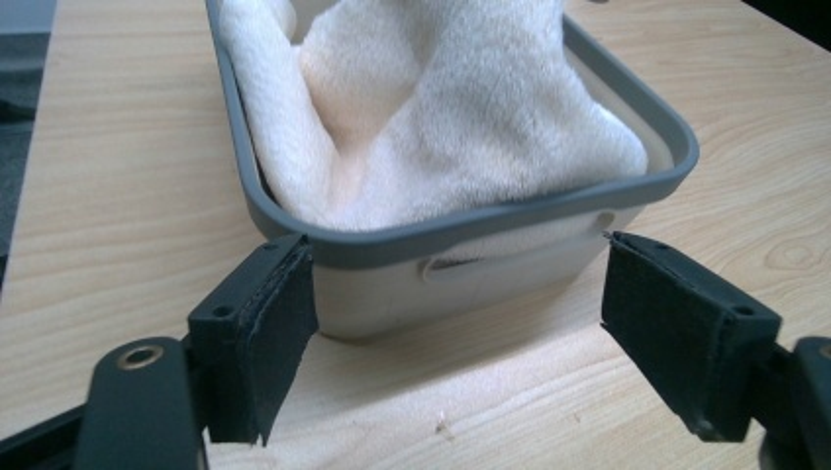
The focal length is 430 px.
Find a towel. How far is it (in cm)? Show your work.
Location: (426, 114)
Endpoints: (247, 115), (612, 115)
Span in pixels = 612 - 247 = 365 px
Actual span ≈ 13.4 cm
Distance from the camera = focal length * actual span / span in pixels = 430 * 13.4 / 365 = 15.8 cm
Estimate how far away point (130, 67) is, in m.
0.30
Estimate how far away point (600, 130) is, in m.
0.14
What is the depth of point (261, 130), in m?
0.16
